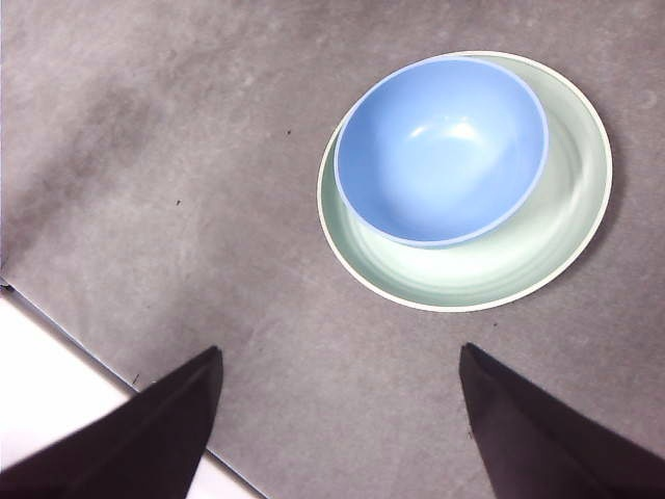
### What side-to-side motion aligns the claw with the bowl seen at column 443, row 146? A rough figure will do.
right 8 centimeters

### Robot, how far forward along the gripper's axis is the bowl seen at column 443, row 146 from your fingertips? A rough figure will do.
roughly 27 centimeters

